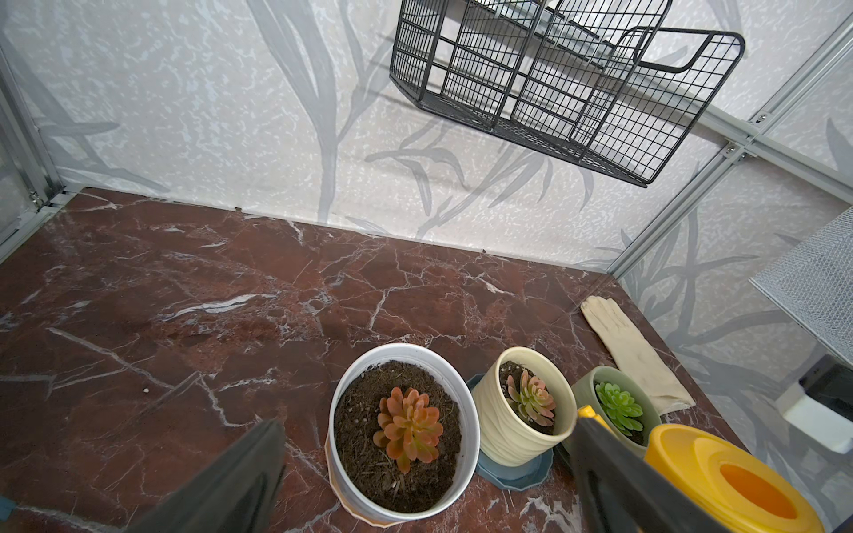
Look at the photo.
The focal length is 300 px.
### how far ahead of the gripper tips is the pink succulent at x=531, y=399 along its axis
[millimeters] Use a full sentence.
In the gripper's forward direction, the gap from the tips to the pink succulent at x=531, y=399 measures 181 mm.

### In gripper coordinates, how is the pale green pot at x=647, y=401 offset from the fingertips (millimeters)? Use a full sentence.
The TCP reaches the pale green pot at x=647, y=401 after a tool-frame translation of 301 mm to the right, 248 mm down and 220 mm forward.

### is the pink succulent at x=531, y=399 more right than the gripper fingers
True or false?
true

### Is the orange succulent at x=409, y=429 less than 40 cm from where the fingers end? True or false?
true

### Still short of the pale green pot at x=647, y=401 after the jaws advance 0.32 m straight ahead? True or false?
false

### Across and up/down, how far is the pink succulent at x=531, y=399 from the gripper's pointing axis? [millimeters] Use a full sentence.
In the end effector's frame, pointing the fingers straight at the pink succulent at x=531, y=399 calls for a shift of 124 mm to the right and 198 mm down.

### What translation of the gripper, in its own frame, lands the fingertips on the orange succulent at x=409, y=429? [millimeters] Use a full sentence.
Measured from the fingertips in the gripper's own frame, the orange succulent at x=409, y=429 lies 13 mm to the left, 143 mm down and 105 mm forward.

